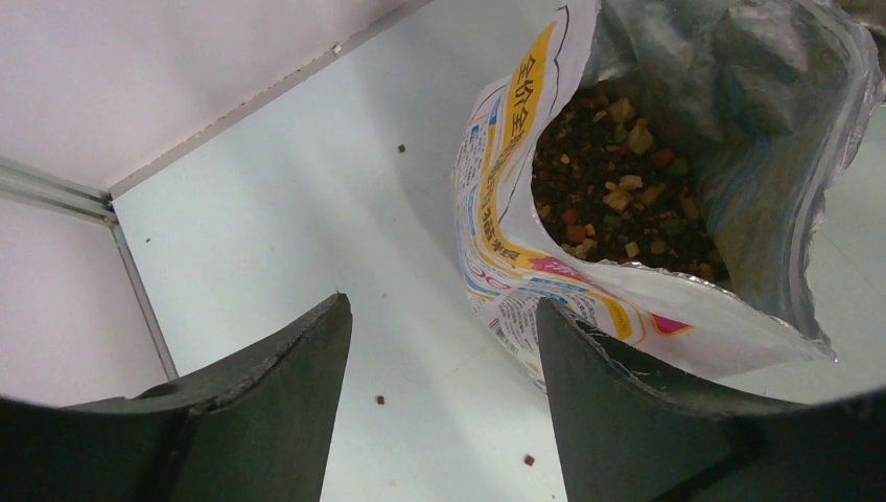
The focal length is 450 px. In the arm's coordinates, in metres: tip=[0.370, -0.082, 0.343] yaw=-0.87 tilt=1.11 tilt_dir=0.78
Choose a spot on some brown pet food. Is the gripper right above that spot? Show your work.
Brown pet food: at (613, 187)
Where the gripper would land: (495, 337)
Gap right in the image ≈ 0.107 m
Gap up in the image ≈ 0.115 m
Image right, in the arm's axes = (cos(yaw), sin(yaw)) = (cos(-0.87), sin(-0.87)) = (0.645, -0.764)
Image up, in the arm's axes = (-sin(yaw), cos(yaw)) = (0.764, 0.645)
Move = gap right × image right + gap up × image up = 0.107 × (0.645, -0.764) + 0.115 × (0.764, 0.645) = (0.157, -0.008) m
Goal = tip + move = (0.370, -0.082) + (0.157, -0.008) = (0.527, -0.090) m
Distance to move = √(0.157² + (-0.008)²) = 0.157 m
Lined up (within 0.02 m)? 0.157 ≥ 0.02, so no
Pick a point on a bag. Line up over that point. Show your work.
Bag: at (748, 73)
Where the gripper would land: (495, 337)
Gap right in the image ≈ 0.170 m
Gap up in the image ≈ 0.149 m
Image right, in the arm's axes = (cos(yaw), sin(yaw)) = (cos(-0.87), sin(-0.87)) = (0.645, -0.764)
Image up, in the arm's axes = (-sin(yaw), cos(yaw)) = (0.764, 0.645)
Move = gap right × image right + gap up × image up = 0.170 × (0.645, -0.764) + 0.149 × (0.764, 0.645) = (0.223, -0.034) m
Goal = tip + move = (0.370, -0.082) + (0.223, -0.034) = (0.593, -0.116) m
Distance to move = √(0.223² + (-0.034)²) = 0.226 m
Lined up before the move (within 0.02 m)? 0.226 ≥ 0.02, so no
